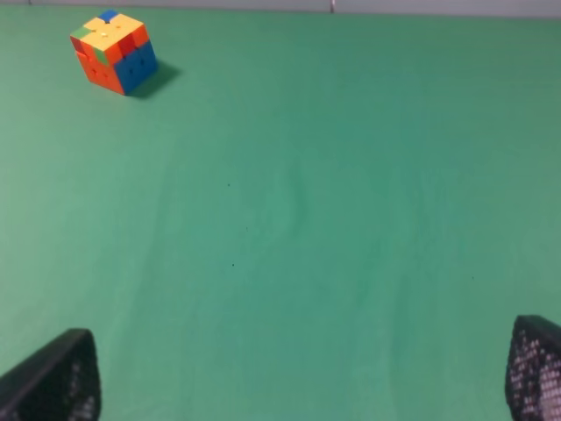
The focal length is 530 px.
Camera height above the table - 14.5 inches
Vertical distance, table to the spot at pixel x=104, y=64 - 1.6 inches
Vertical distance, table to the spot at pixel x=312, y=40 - 0.0 inches
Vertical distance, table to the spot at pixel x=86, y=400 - 10.8 inches
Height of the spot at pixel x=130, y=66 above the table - 1.1 inches
